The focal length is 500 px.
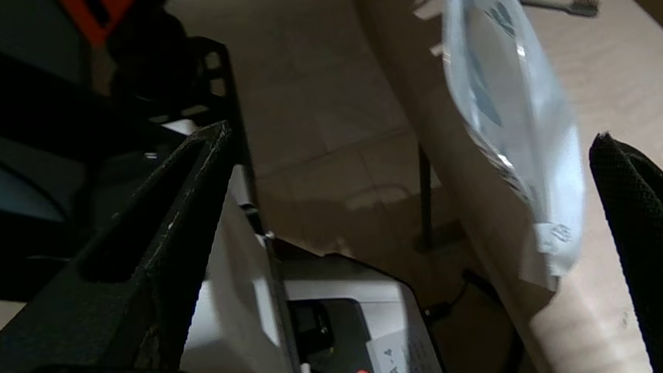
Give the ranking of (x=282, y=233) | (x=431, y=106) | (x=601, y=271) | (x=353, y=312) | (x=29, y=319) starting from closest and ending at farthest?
(x=29, y=319) < (x=601, y=271) < (x=431, y=106) < (x=353, y=312) < (x=282, y=233)

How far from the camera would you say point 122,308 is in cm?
7.3

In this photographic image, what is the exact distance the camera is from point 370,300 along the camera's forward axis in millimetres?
849

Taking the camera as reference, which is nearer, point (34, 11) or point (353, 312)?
point (353, 312)

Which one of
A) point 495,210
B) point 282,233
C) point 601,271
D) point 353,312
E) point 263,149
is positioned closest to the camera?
point 601,271

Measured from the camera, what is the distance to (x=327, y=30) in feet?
5.218

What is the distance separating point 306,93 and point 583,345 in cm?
125.1

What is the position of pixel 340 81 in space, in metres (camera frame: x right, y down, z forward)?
(0.028, -0.315, 1.468)

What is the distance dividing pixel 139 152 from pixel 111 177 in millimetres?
19

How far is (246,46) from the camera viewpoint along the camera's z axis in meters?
1.610

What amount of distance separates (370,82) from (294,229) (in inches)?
19.73

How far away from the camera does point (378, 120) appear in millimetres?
1372

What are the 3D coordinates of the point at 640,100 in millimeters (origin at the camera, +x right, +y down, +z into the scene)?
(235, -65, 357)

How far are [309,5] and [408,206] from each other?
844 millimetres

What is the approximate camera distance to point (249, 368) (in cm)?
29.3

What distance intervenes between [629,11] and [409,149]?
91.2 cm

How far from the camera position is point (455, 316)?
1.068 meters

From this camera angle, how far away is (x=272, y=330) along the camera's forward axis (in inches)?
16.84

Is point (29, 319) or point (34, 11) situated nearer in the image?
point (29, 319)

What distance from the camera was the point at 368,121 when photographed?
1.377m

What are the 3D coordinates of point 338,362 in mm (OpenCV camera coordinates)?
(12, 280, 813)

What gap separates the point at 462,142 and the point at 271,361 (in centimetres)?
21.1

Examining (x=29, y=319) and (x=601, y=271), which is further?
(x=601, y=271)
